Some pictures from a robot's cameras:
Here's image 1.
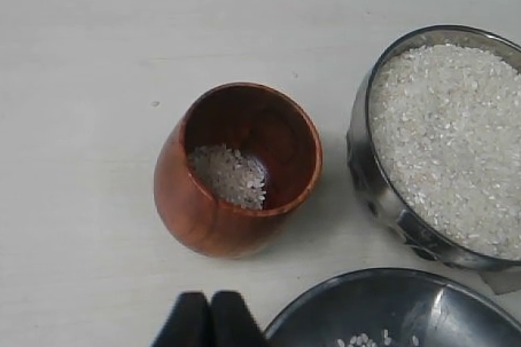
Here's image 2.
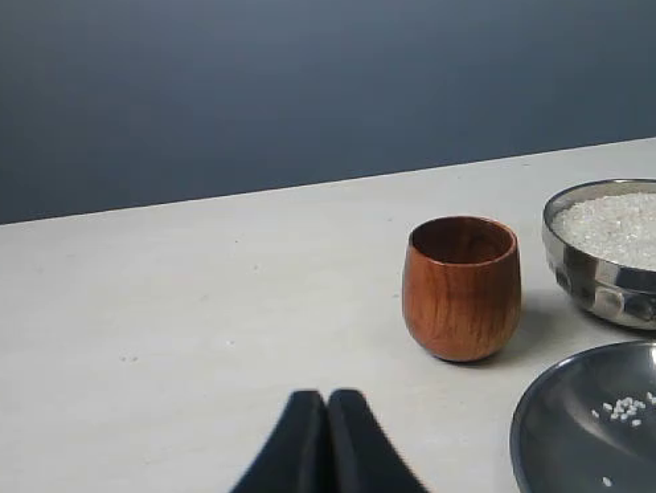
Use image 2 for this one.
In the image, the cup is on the right.
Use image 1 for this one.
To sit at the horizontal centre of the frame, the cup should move right.
